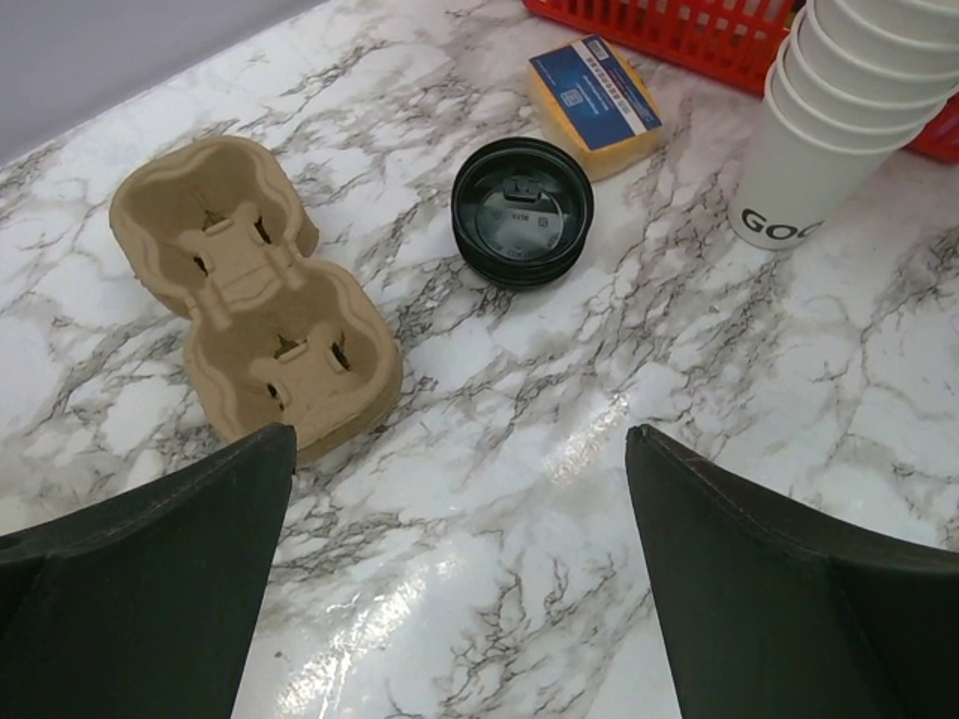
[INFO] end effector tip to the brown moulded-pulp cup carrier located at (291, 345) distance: 24.6 cm
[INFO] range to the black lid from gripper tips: 27.6 cm
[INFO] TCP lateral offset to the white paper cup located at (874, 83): 19.0 cm right
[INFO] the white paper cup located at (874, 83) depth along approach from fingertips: 19.6 cm
